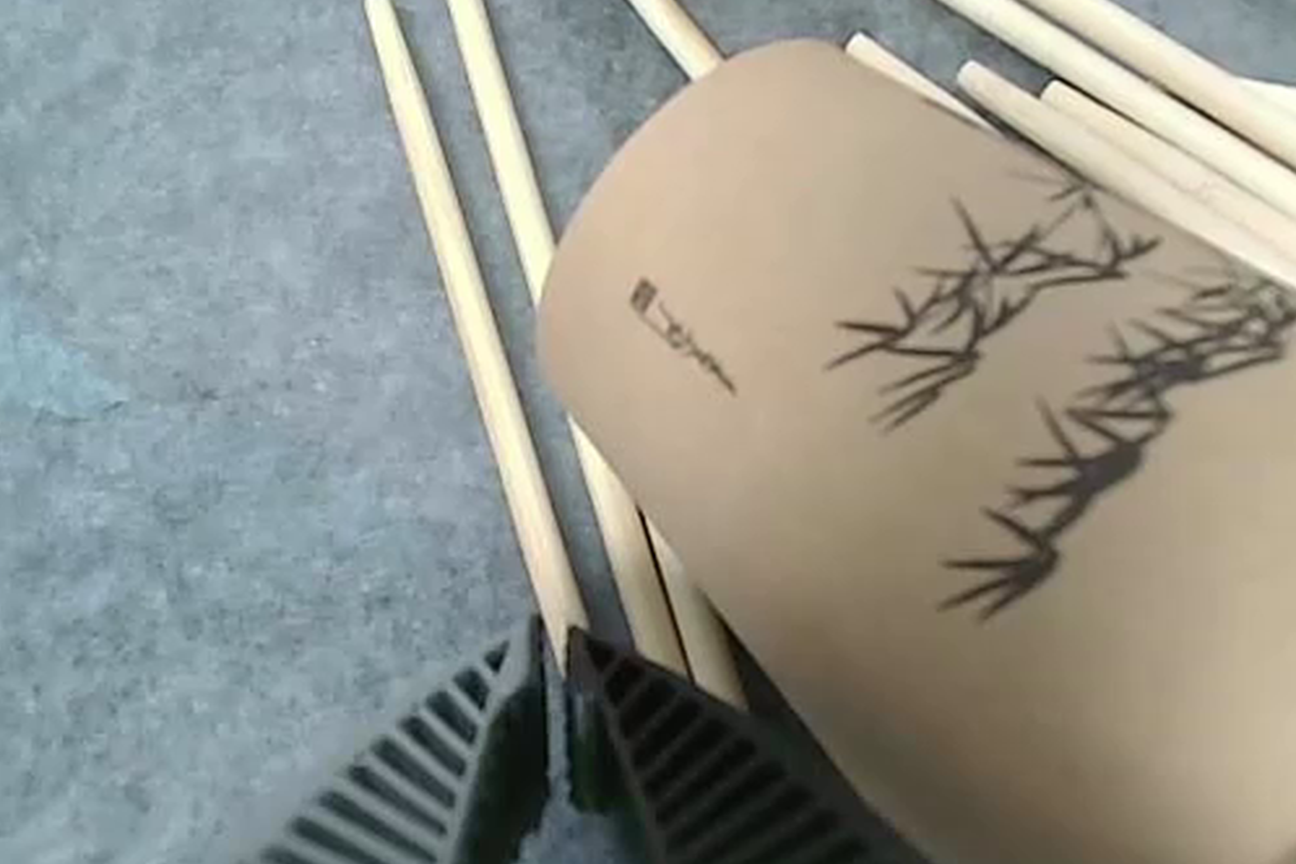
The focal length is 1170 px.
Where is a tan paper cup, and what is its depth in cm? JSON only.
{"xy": [1089, 529], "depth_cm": 9.1}
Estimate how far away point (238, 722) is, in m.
0.160
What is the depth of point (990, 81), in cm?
17.5
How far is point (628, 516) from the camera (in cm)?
16.3
